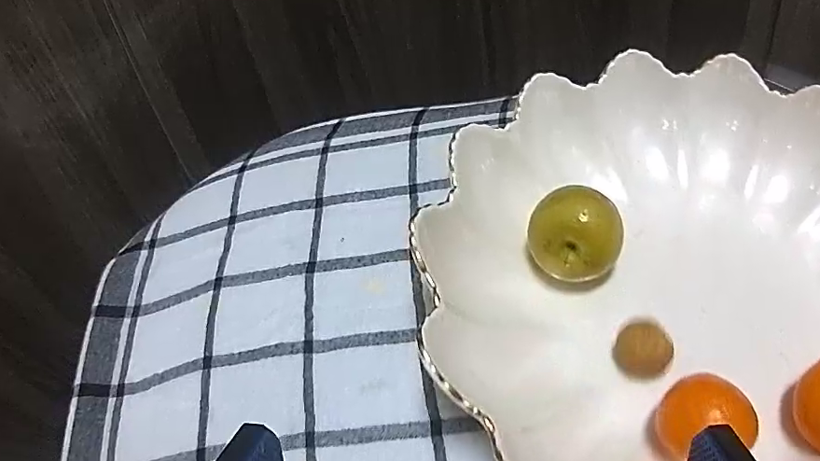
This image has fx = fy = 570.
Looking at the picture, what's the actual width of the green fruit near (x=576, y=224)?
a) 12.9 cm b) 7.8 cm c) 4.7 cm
c
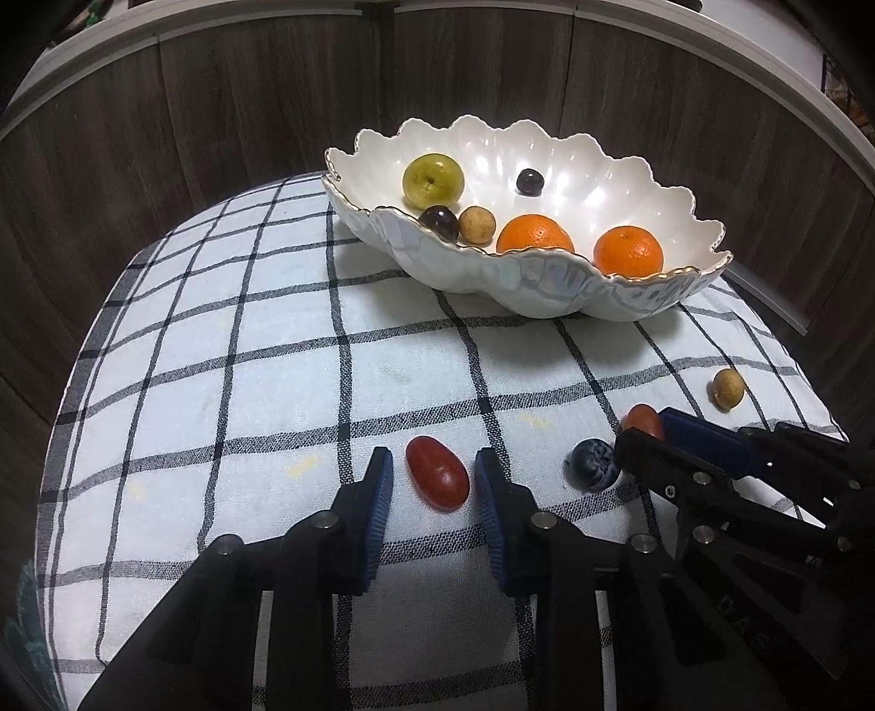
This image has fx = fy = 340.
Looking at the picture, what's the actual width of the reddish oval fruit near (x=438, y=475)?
1.8 cm
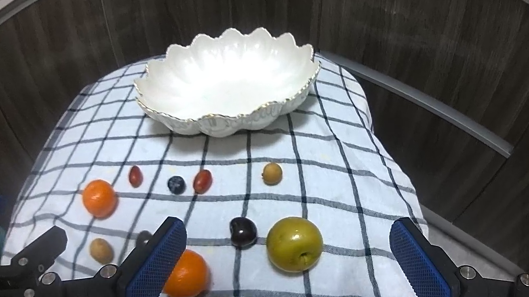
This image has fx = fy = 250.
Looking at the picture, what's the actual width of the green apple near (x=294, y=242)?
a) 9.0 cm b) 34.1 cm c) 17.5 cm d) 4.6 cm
d
